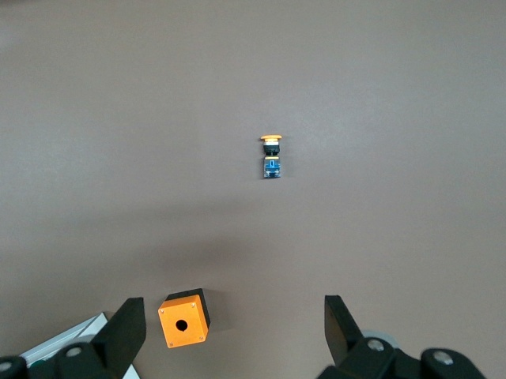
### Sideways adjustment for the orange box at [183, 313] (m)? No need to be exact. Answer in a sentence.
I need to move sideways to line up with the orange box at [183, 313], and the move is 0.12 meters left.

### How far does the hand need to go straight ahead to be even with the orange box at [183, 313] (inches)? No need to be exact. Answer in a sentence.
Depth-wise, along the approach, the orange box at [183, 313] lies in front of the fingers by 15 inches.

